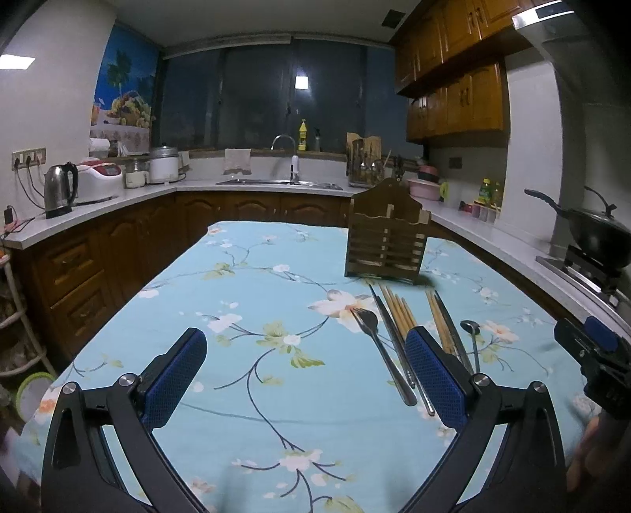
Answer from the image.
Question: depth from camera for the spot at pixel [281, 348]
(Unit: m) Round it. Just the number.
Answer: 0.25

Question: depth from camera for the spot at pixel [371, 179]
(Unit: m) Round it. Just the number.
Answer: 1.70

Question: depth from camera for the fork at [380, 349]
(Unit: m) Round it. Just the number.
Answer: 0.26

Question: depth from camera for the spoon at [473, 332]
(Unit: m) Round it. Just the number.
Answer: 0.28

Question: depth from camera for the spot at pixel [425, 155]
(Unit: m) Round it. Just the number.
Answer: 1.90

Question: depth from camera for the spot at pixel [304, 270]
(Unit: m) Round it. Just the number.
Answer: 0.45

